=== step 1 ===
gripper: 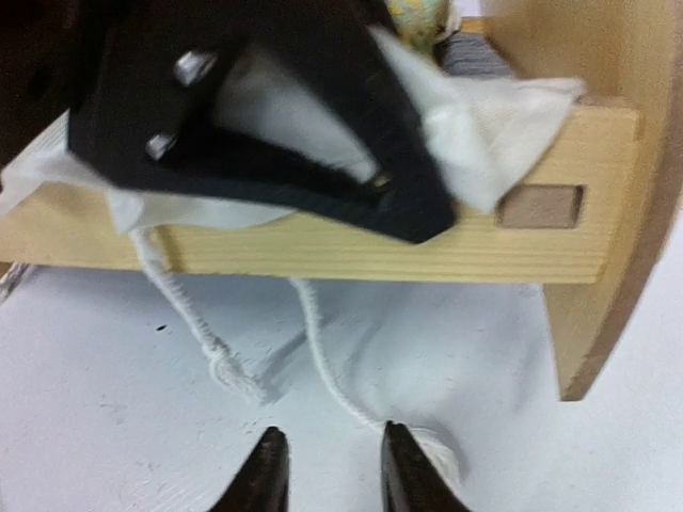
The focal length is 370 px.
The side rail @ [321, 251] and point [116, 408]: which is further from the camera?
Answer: Point [116, 408]
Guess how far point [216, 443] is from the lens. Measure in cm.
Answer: 19.6cm
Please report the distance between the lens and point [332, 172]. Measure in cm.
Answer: 8.0cm
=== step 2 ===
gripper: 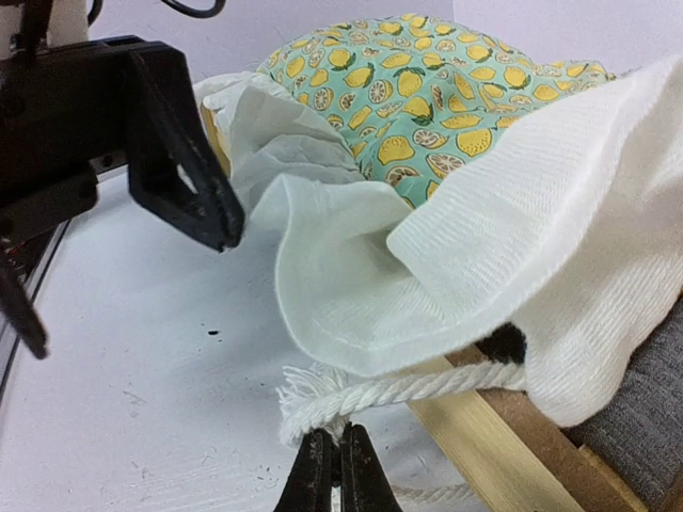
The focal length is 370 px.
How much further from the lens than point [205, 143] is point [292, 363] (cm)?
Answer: 10.7cm
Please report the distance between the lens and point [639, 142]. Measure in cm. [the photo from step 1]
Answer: 6.1cm
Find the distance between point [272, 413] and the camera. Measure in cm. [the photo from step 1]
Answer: 20.9cm
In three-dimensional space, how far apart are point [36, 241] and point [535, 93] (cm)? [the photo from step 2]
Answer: 59.6cm
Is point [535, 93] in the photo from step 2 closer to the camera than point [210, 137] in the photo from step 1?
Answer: No
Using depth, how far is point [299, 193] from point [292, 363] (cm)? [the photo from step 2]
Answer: 15.1cm
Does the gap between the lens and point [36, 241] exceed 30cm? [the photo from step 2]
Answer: Yes
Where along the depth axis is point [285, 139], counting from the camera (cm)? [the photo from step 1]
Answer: 7.8cm
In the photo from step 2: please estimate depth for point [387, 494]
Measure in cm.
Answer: 6.2cm
